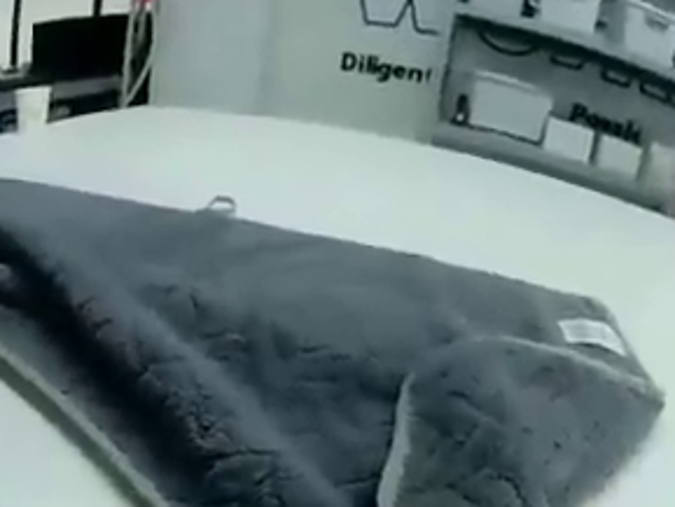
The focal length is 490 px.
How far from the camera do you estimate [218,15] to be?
8.443ft

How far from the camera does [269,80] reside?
271.7cm

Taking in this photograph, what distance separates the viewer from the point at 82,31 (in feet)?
9.98

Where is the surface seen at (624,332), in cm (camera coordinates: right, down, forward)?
(23.2, 5.7, 34.7)

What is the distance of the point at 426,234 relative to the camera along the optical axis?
0.48 meters

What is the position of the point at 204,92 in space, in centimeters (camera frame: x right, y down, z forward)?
(-76.5, -96.3, 272.9)

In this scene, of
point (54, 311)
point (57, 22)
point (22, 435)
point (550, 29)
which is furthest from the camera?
point (57, 22)

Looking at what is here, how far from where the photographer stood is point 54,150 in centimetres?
64.4

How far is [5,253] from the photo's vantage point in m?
0.26

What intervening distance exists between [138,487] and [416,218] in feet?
1.38

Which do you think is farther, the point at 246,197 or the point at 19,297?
the point at 246,197

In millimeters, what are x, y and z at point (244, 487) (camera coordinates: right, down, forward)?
(-29, 72, 138)

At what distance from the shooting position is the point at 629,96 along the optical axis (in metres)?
2.34

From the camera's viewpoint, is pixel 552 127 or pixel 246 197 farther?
pixel 552 127

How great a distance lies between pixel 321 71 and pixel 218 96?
609 millimetres

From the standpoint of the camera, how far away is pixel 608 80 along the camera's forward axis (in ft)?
7.71

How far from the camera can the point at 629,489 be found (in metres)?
0.19

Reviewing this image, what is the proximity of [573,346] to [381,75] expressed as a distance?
8.480 ft

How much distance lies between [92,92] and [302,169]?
7.804 feet

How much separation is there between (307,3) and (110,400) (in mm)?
2803

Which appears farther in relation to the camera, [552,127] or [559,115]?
[559,115]

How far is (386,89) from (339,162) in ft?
6.90

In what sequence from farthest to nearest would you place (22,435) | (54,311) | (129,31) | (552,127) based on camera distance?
(129,31) → (552,127) → (54,311) → (22,435)
